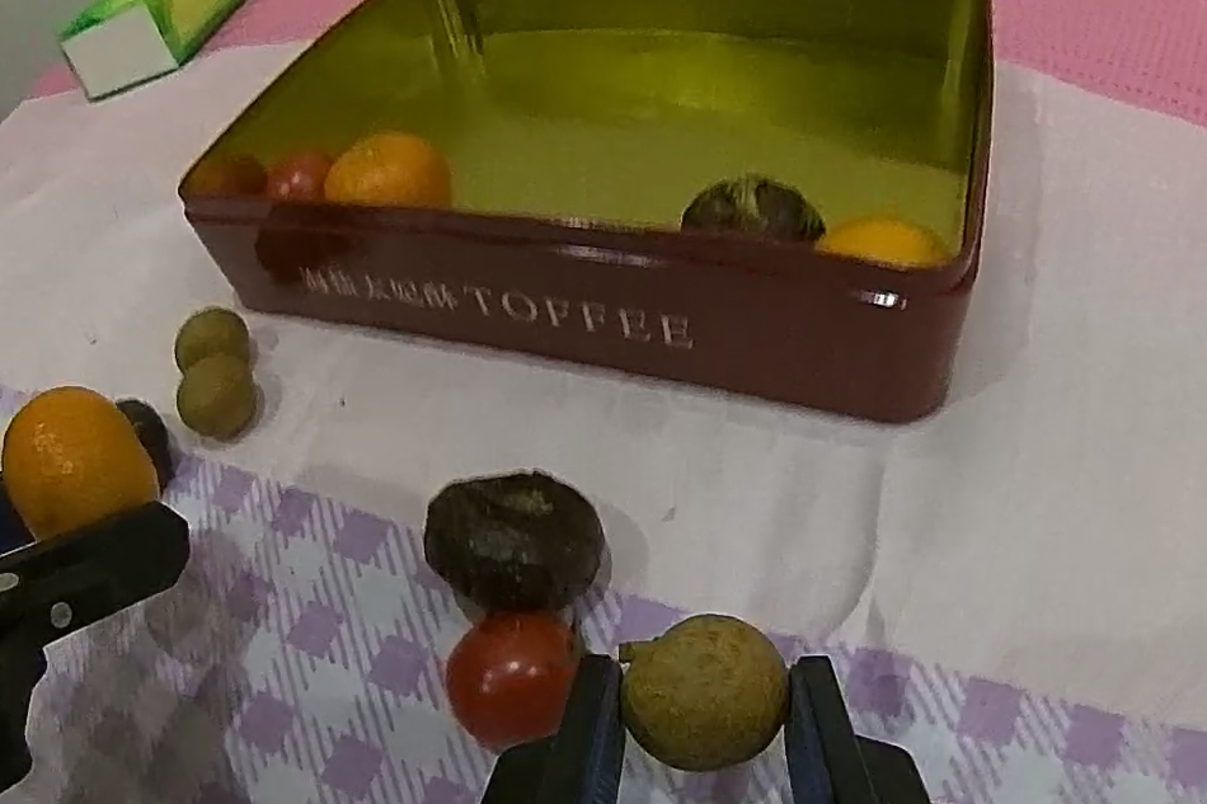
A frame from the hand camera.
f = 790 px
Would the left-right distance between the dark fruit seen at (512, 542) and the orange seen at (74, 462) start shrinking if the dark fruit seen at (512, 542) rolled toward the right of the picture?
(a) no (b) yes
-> a
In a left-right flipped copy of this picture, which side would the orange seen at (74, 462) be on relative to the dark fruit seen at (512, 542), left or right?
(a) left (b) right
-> b
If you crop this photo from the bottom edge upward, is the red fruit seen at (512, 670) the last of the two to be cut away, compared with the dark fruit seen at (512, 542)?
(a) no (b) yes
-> a
